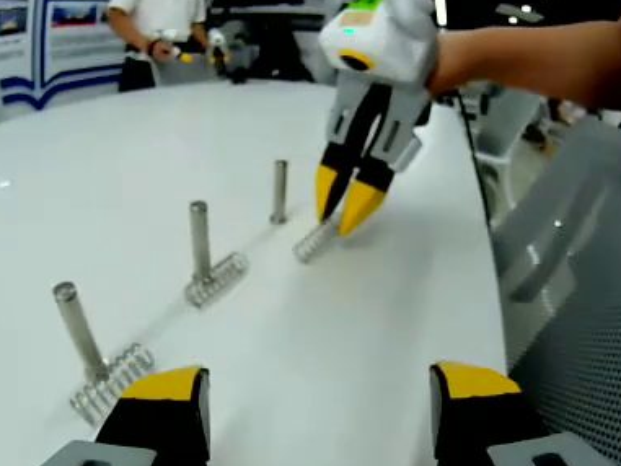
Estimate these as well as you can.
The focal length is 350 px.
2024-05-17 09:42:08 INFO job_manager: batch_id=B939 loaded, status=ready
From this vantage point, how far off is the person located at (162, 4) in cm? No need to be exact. In camera coordinates, the person located at (162, 4) has a depth of 108 cm.
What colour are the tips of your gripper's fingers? Yellow and black
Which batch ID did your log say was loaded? The log says batch B939 was loaded.
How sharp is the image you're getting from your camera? The image is rather soft and blurry, especially in the background.
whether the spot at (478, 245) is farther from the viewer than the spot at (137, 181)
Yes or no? No
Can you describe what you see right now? A white table holds metal pins standing upright with coil springs near them, while another gripper with yellow and black tips reaches down to a spring and people are partly visible around the table.
